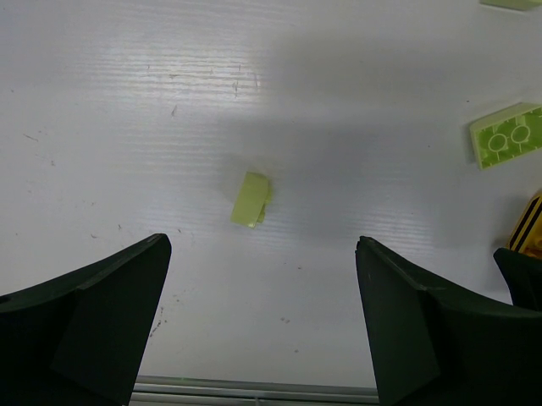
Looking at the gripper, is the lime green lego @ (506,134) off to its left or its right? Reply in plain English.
With respect to the fingers, the lime green lego @ (506,134) is located on the right.

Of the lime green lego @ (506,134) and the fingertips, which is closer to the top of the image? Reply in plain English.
The lime green lego @ (506,134) is nearer the top of the image than the fingertips.

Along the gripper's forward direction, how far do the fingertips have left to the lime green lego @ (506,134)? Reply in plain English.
The forward distance from the fingertips along the tool axis to the lime green lego @ (506,134) is 4.2 in.

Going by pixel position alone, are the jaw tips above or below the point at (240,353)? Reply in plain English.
In the shot, the jaw tips are above the point at (240,353).

